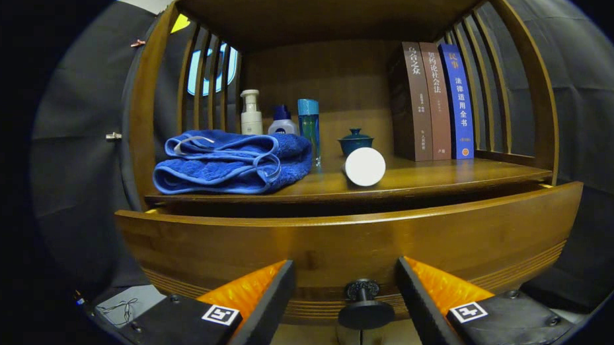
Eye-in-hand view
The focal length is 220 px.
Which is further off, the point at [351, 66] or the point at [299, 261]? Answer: The point at [351, 66]
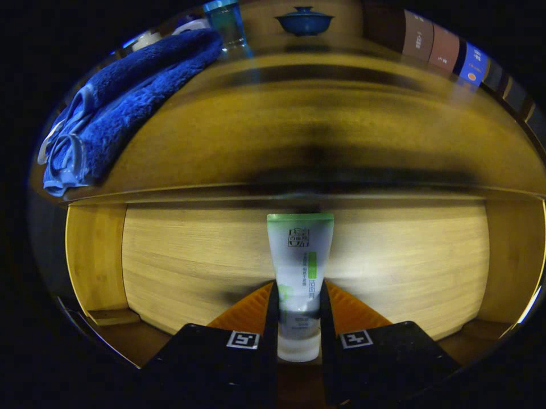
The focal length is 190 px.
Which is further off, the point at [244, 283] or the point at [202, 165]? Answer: The point at [244, 283]
